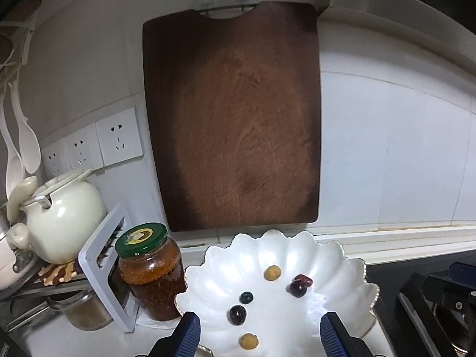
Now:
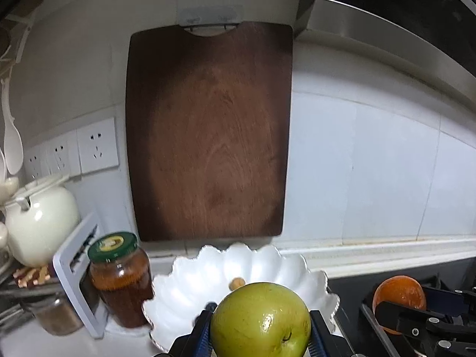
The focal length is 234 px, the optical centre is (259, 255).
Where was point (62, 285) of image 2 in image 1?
[89, 282]
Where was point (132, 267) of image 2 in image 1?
[162, 259]
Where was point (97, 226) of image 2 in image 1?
[124, 218]
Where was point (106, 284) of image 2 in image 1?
[135, 278]
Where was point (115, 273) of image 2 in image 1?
[145, 267]
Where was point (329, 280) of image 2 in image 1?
[367, 267]
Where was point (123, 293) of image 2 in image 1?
[154, 286]
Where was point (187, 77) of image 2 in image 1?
[209, 61]
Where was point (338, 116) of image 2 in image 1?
[369, 96]
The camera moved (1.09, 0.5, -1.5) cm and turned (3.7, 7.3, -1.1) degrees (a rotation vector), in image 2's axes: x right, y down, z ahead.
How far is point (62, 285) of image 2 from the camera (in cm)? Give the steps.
Same point in image 1: (89, 282)
Lens distortion: too large to triangulate
Depth by eye ≈ 23.1 cm
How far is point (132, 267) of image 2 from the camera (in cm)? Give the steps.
Same point in image 1: (162, 259)
Lens distortion: too large to triangulate
Depth by eye ≈ 30.3 cm
